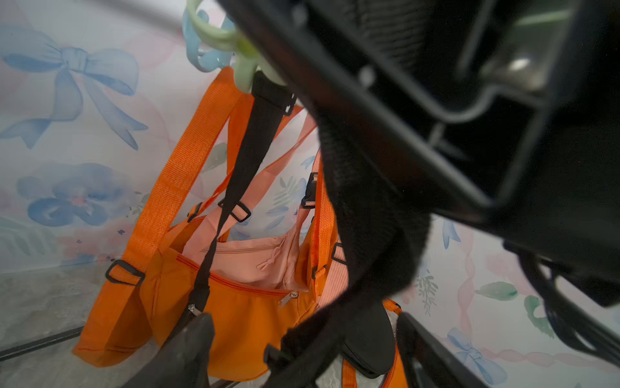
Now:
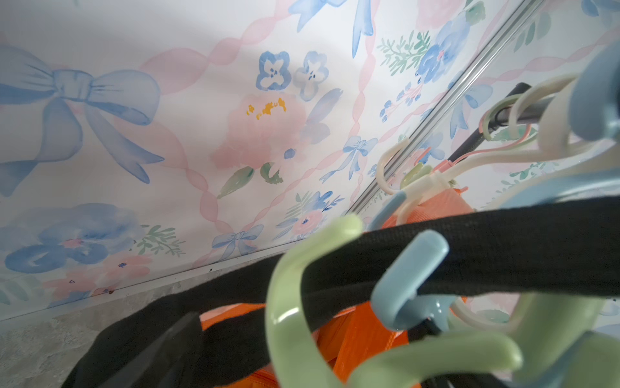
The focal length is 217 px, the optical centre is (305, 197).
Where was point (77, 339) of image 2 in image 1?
[78, 288]
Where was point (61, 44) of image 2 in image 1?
[66, 29]
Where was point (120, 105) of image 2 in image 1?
[109, 77]
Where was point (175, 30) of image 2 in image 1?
[145, 18]
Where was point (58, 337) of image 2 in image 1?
[63, 285]
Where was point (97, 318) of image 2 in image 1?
[97, 275]
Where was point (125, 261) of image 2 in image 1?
[123, 228]
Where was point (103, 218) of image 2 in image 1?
[102, 179]
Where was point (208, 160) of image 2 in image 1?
hidden
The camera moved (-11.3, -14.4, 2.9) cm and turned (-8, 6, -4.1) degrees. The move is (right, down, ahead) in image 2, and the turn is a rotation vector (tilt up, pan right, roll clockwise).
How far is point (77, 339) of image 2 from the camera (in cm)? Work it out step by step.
In image 1: (78, 288)
Lens distortion: small, but non-square pixels can throw off triangulation
Estimated depth ~ 35.5 cm
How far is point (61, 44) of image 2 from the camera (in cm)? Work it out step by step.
In image 1: (66, 29)
Lens distortion: small, but non-square pixels can throw off triangulation
Estimated depth ~ 19.4 cm
